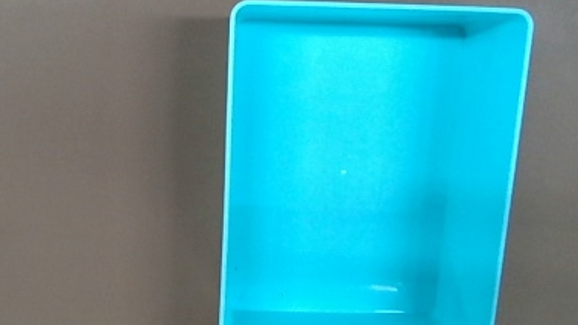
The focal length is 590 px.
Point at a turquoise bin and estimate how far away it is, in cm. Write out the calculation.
Pixel: (374, 114)
Edge pixels: (226, 184), (510, 194)
Size in pixels = √((510 - 226)² + (194 - 184)²) = 284 px
True size ≈ 25.2 cm
Depth = focal length × true size / size in pixels = 590 × 25.2 / 284 = 52.4 cm
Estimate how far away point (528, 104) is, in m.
0.572
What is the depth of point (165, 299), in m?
0.606
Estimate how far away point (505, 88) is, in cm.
50.4
